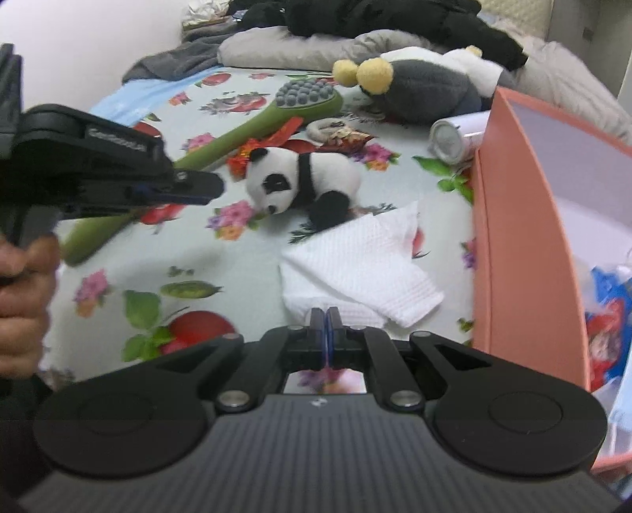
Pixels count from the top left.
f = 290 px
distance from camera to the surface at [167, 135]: 41 cm
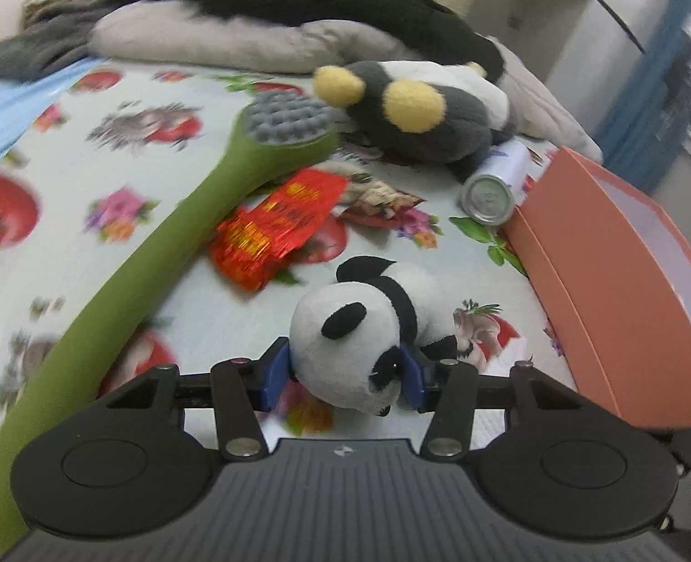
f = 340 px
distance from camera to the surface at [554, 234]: 29 cm
